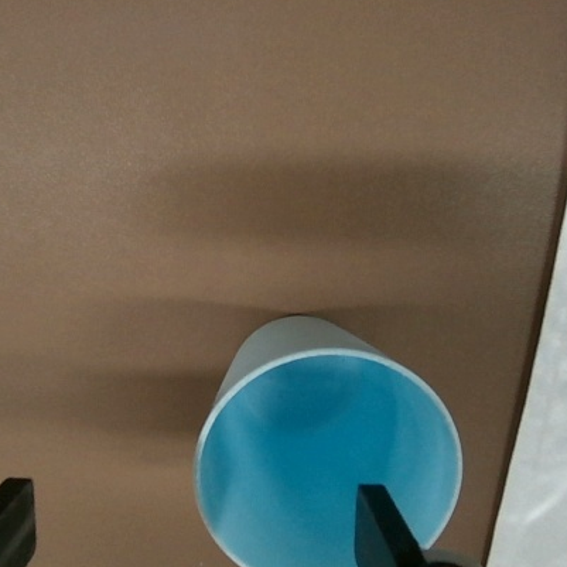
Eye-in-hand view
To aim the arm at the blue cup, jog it 2in to the right and 0in up.
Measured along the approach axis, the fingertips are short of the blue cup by 3in.
